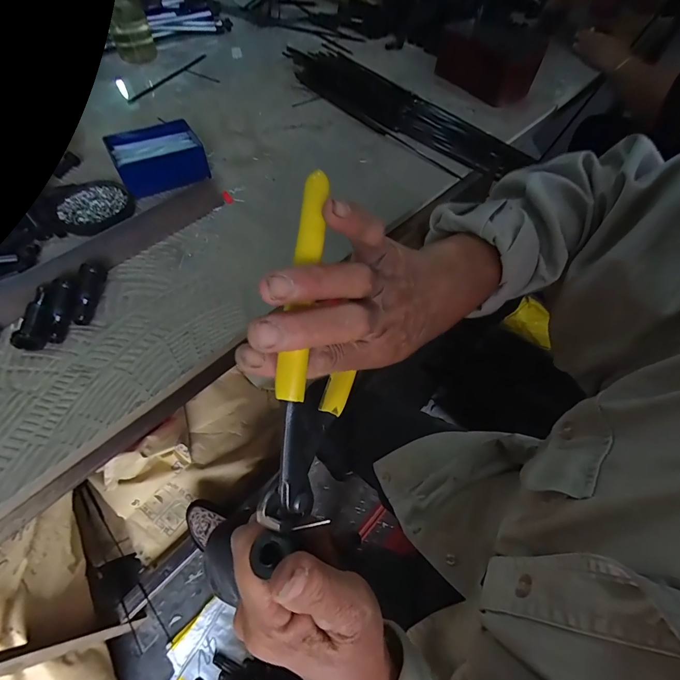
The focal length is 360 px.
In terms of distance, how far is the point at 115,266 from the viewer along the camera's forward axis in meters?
0.410

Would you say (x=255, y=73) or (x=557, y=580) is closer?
(x=557, y=580)

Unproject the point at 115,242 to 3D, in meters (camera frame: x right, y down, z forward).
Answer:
(-0.257, -0.111, 0.411)

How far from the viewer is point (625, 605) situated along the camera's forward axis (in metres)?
0.156

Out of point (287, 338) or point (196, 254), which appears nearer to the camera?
point (287, 338)

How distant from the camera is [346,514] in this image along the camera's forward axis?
1013mm

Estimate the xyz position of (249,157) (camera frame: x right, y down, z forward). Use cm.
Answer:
(-13.6, -27.6, 54.2)

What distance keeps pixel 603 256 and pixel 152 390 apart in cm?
38.0

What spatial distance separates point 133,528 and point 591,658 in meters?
0.995

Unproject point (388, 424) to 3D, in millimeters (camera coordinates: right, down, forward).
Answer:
(73, 128, 541)

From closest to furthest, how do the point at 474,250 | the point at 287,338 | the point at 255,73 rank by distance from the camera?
1. the point at 287,338
2. the point at 474,250
3. the point at 255,73

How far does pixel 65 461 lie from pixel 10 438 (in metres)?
0.054

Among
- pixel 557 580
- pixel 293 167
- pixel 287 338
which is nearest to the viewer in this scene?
pixel 287 338

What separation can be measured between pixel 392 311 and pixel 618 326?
0.601 feet

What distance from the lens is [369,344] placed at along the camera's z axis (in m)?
0.192

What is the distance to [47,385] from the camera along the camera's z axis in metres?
0.326

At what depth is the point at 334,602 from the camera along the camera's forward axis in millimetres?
157

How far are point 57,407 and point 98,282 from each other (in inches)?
5.48

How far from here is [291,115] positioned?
2.039 feet

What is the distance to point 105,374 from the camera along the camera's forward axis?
0.335 meters

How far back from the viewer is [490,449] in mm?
457

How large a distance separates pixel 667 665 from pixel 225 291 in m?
0.398

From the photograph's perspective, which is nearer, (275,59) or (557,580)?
(557,580)
